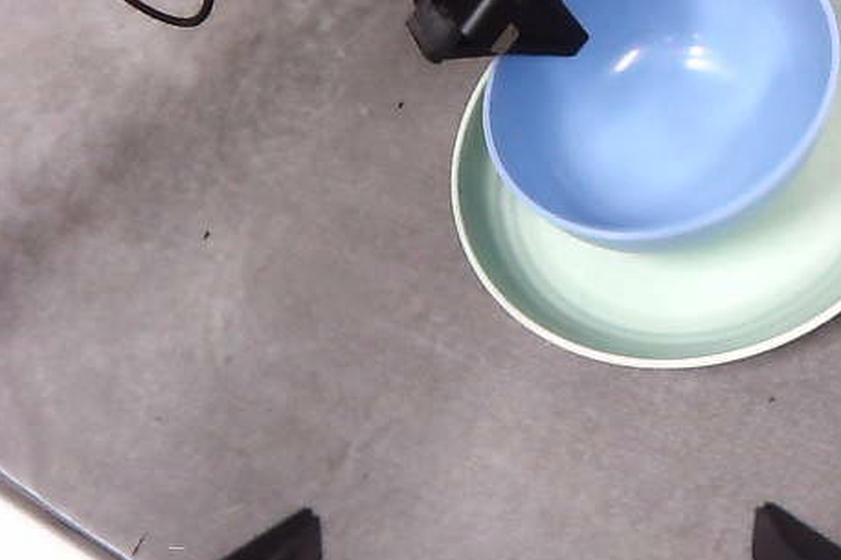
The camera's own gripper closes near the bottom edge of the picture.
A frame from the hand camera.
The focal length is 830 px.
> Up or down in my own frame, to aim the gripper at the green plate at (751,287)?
down
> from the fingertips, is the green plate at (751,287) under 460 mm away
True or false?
true
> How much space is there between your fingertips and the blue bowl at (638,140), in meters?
0.281 m
